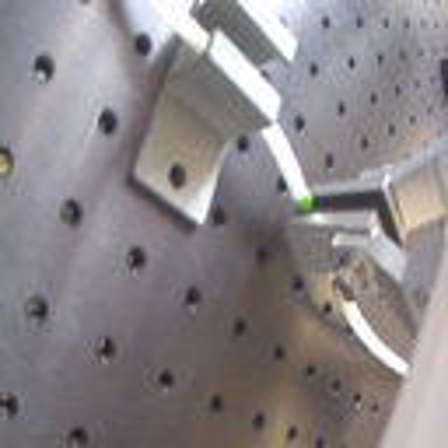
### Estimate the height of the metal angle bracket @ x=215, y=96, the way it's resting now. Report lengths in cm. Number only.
2.9

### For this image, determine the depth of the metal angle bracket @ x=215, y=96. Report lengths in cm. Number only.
11.7

